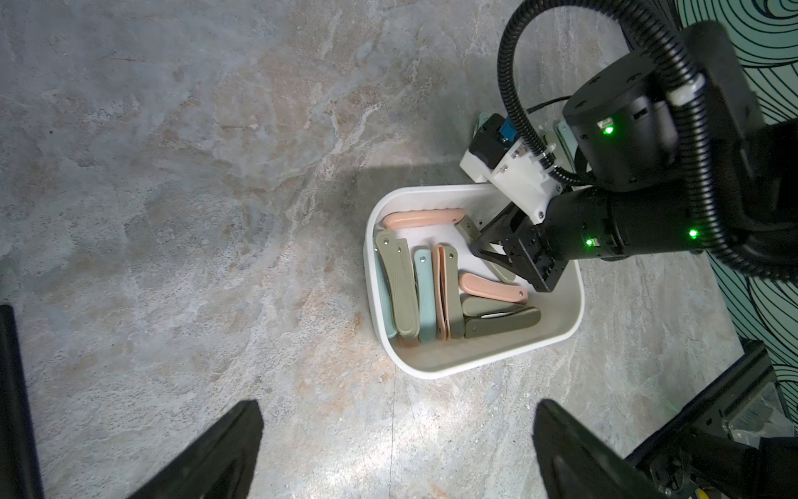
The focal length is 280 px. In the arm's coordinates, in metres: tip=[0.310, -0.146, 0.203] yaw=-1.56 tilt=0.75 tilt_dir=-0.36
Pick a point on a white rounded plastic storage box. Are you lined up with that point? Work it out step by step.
White rounded plastic storage box: pixel (450, 352)
Going straight down, the gripper lands at: (331, 353)
Error right in the picture ≈ 0.114 m
Error up in the picture ≈ 0.000 m
Picture right, in the arm's axes = (cos(yaw), sin(yaw)) = (cos(-1.56), sin(-1.56)) = (0.011, -1.000)
Picture up, in the arm's axes = (-sin(yaw), cos(yaw)) = (1.000, 0.011)
Move = error right · picture right + error up · picture up = 0.114 · (0.011, -1.000) + 0.000 · (1.000, 0.011) = (0.001, -0.114) m
Goal = tip + move = (0.310, -0.146) + (0.001, -0.114) = (0.311, -0.260) m
Distance to move = √(0.001² + (-0.114)²) = 0.114 m
Lined up (within 0.02 m)? 0.114 ≥ 0.02, so no
